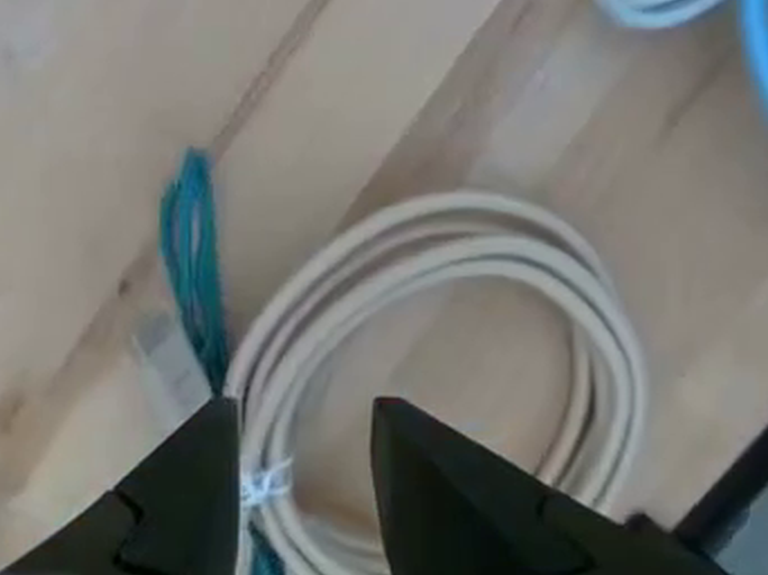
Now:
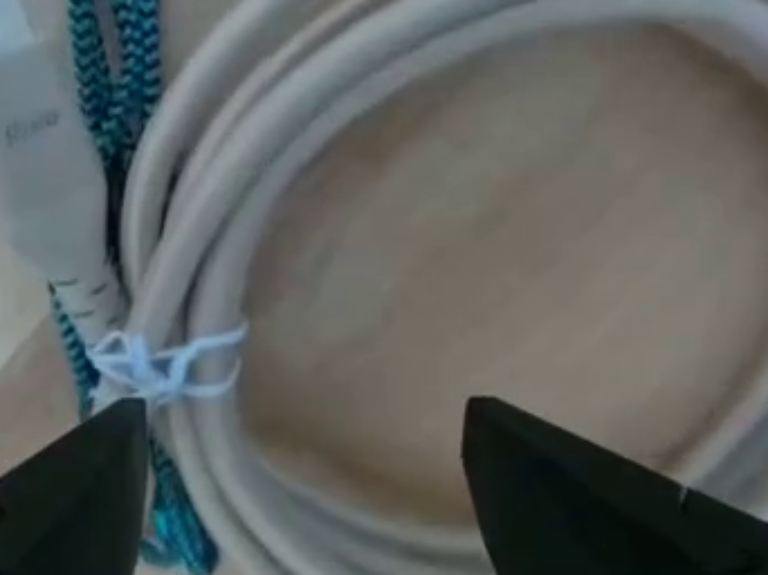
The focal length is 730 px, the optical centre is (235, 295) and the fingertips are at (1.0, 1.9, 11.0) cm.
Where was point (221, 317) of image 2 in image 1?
[283, 450]
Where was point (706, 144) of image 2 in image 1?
[517, 334]
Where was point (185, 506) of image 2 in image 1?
[270, 557]
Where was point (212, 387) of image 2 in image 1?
[282, 488]
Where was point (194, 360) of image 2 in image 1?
[273, 476]
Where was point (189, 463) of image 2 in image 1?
[274, 533]
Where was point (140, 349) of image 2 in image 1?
[239, 474]
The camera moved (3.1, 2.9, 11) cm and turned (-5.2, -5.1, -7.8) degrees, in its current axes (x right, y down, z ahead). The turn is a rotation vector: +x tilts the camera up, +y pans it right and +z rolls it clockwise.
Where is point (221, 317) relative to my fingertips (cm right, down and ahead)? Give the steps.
Same point in image 1: (283, 450)
Lens distortion: small
Corrected for the turn = (283, 450) rotated by (5.2, 5.1, 7.8) degrees = (330, 392)
Disparity in x = 330 − 221 = 109 px
Pixels from centre = 330 − 235 = 95 px
Depth = (focal length × move right − pixels from centre × move ahead) / disparity = (730 × 3.1 − 95 × 11) / 109 = (2263 − 1045) / 109 = 1218 / 109 = 11.2 cm
Right of the camera = (x − centre x) × depth / focal length = (221 − 235) × 11.2 / 730 = -0.2 cm
Down from the camera = (y − centre y) × depth / focal length = (317 − 295) × 11.2 / 730 = 0.3 cm
From the fingertips = (right, down, depth) − fingertips = (-0.2, 0.3, 11.2) − (1.0, 1.9, 11.0) = (-1.2, -1.6, 0.2) cm
Is that point where the fingertips would close? maybe
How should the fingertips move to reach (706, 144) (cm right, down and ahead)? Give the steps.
Same point in image 1: (517, 334)
Lens distortion: small
Corrected for the turn = (517, 334) rotated by (5.2, 5.1, 7.8) degrees = (590, 312)
Disparity in y = 312 − 144 = 168 px
Pixels from centre = 312 − 295 = 17 px
Depth = (focal length × move down − pixels from centre × move ahead) / disparity = (730 × 2.9 − 17 × 11) / 168 = (2117 − 187) / 168 = 1930 / 168 = 11.5 cm
Right of the camera = (x − centre x) × depth / focal length = (706 − 235) × 11.5 / 730 = 7.4 cm
Down from the camera = (y − centre y) × depth / focal length = (144 − 295) × 11.5 / 730 = -2.4 cm
From the fingertips = (right, down, depth) − fingertips = (7.4, -2.4, 11.5) − (1.0, 1.9, 11.0) = (6.4, -4.3, 0.5) cm
Is that point where the fingertips would close? no
